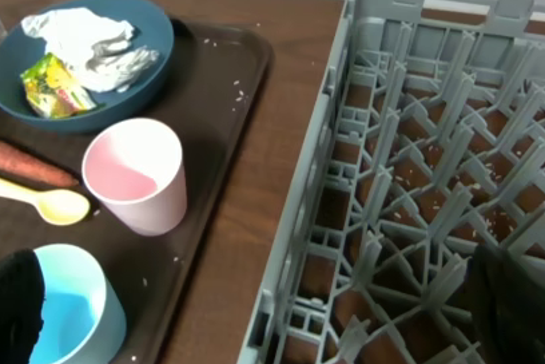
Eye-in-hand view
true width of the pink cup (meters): 0.093
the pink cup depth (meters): 0.366
